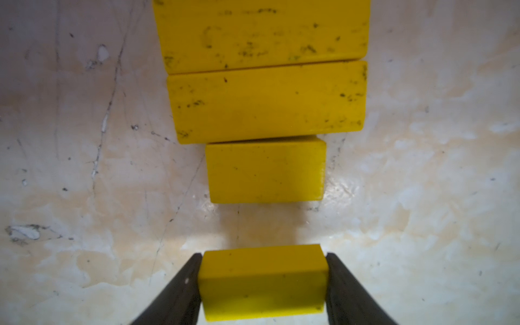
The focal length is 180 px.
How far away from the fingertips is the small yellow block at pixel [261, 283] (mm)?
13 mm
